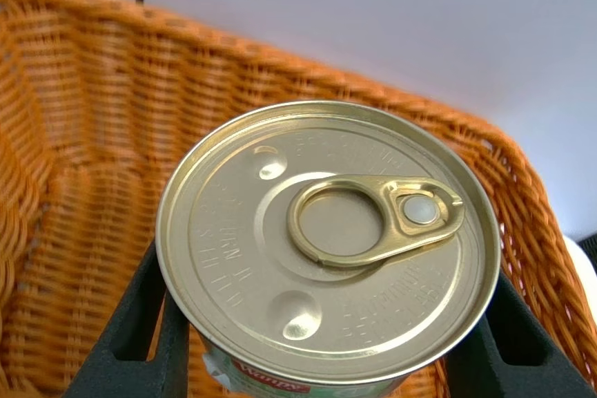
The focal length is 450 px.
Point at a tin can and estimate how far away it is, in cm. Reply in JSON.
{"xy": [328, 256], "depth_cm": 8.9}
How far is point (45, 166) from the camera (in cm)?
22.7
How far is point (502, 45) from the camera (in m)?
0.227
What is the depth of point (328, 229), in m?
0.094
